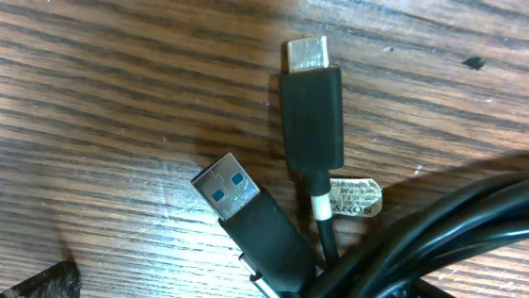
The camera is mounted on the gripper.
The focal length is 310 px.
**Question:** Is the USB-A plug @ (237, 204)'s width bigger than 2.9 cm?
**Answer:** No

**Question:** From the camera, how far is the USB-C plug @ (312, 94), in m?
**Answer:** ~0.066 m

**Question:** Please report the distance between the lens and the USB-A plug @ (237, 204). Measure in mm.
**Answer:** ~75 mm

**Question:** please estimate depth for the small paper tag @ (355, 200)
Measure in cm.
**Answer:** ~8.1 cm

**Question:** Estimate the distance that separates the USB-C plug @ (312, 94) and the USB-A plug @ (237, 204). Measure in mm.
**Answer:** ~31 mm

